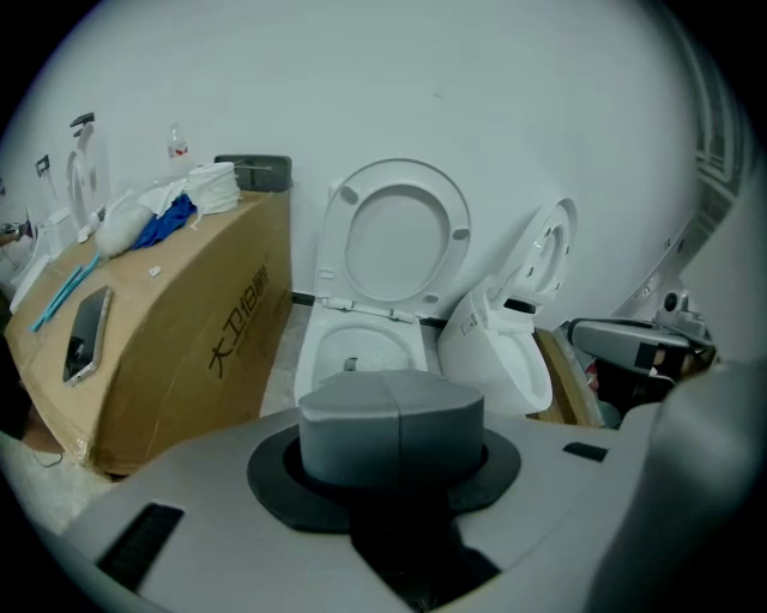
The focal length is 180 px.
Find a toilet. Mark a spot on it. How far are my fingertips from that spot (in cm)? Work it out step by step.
Where the fingertips would meet: pixel (395, 392), depth ≈ 11.0 cm
Toilet: pixel (396, 232), depth ≈ 40.0 cm
Ahead = object depth - fingertip depth = 40.0 - 11.0 = 29.0 cm
Right of the fingertips ≈ 2.1 cm
Down from the fingertips ≈ -23.2 cm
Straight-line distance = √(ahead² + right² + down²) = √(29.0² + 2.1² + (-23.2)²) = 37.2 cm
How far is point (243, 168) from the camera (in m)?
0.35
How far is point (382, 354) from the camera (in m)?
0.62
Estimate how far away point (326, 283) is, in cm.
46.4
